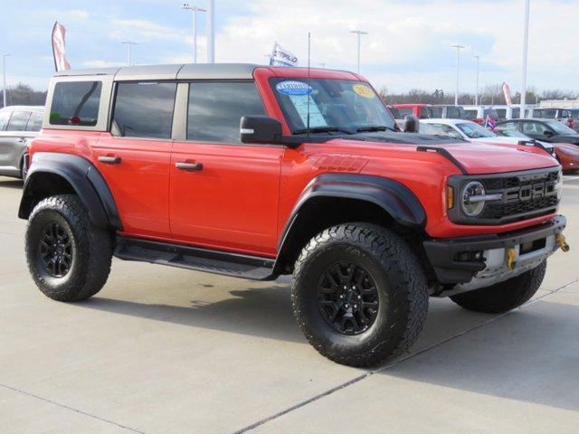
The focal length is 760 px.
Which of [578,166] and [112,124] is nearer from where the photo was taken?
[112,124]

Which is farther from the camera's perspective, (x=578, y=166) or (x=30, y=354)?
(x=578, y=166)

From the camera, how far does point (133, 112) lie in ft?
19.9

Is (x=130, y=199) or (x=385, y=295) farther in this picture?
(x=130, y=199)

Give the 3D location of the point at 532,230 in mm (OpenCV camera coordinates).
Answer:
(1615, 87, 5047)

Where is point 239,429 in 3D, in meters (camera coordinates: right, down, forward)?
(-0.25, 1.06, 3.80)

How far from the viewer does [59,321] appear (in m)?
5.75

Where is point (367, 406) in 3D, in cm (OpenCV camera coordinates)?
(42, 103, 412)

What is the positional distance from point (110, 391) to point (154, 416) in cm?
47

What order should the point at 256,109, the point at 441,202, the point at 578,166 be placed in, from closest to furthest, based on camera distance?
the point at 441,202
the point at 256,109
the point at 578,166

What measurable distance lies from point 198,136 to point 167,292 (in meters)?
1.73

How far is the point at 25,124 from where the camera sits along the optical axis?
50.4ft

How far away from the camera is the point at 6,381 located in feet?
14.6

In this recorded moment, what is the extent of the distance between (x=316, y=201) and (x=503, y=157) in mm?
1253

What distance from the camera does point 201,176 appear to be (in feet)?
17.9

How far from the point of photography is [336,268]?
189 inches

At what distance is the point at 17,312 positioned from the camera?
601cm

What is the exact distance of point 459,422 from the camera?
3912mm

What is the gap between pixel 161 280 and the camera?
7.22 metres

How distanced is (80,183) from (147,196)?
660 millimetres

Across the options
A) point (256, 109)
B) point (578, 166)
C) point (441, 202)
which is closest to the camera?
point (441, 202)

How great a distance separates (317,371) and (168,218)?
5.75 ft

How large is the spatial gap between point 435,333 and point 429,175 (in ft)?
5.08
